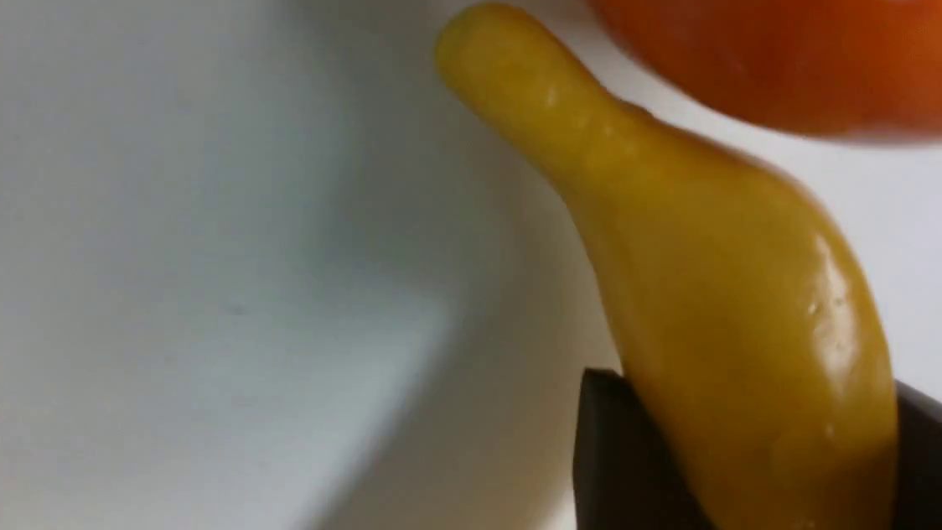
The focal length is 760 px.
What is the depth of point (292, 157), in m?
0.11
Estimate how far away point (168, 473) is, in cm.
13.0
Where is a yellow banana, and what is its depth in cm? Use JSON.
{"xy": [701, 262], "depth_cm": 8.6}
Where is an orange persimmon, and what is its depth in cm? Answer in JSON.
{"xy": [775, 19], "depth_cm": 7.6}
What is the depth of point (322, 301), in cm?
12.4
